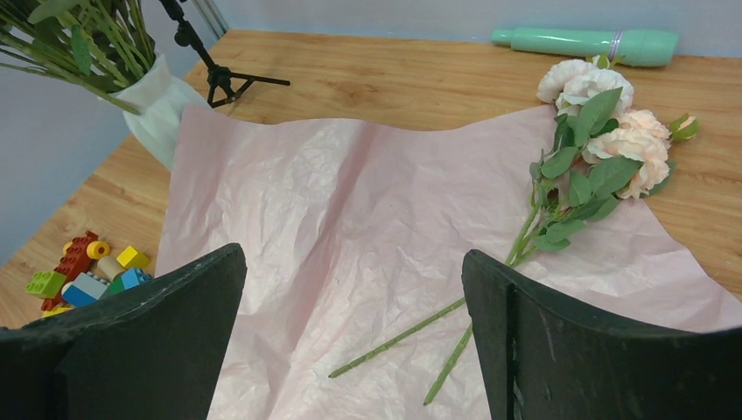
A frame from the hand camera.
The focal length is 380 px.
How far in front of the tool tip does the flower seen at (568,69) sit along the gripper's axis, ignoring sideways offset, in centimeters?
33.6 cm ahead.
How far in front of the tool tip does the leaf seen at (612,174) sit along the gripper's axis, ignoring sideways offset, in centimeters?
17.9 cm ahead.
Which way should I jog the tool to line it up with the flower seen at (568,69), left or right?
Going by the photo, right.
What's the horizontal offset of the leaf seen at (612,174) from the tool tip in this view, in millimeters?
247 mm right, approximately.
